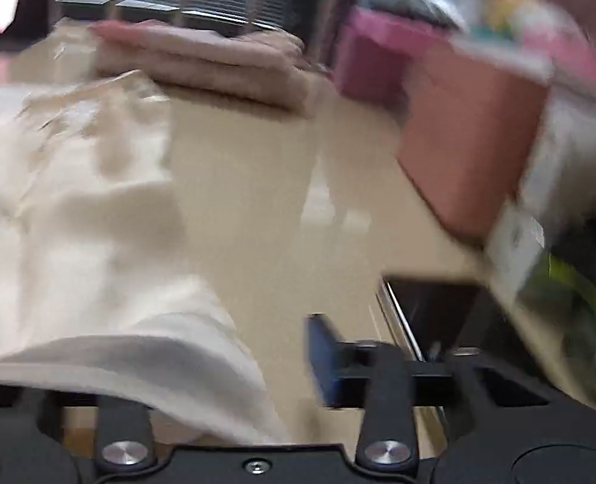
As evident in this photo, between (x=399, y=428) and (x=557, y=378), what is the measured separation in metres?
0.190

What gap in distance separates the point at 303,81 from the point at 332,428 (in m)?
0.419

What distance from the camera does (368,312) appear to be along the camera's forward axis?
218 millimetres

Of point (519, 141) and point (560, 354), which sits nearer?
point (560, 354)

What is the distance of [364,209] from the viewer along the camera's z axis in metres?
0.319

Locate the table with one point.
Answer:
[293, 158]

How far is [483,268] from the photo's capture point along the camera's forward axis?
28.7cm

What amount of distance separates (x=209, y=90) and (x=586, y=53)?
397mm

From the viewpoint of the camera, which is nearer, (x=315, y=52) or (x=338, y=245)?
(x=338, y=245)

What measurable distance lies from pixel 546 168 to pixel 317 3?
2.210 ft

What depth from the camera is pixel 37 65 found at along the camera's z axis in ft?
1.544

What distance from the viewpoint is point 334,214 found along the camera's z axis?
0.985 ft

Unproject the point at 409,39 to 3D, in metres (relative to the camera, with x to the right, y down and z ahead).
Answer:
(0.145, -0.253, 0.513)

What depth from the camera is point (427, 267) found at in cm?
27.0

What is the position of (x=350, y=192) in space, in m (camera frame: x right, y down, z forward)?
(0.041, -0.038, 0.340)

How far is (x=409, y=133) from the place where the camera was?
1.374 feet

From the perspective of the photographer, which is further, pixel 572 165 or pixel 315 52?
pixel 315 52

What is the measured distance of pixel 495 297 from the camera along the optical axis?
238 millimetres
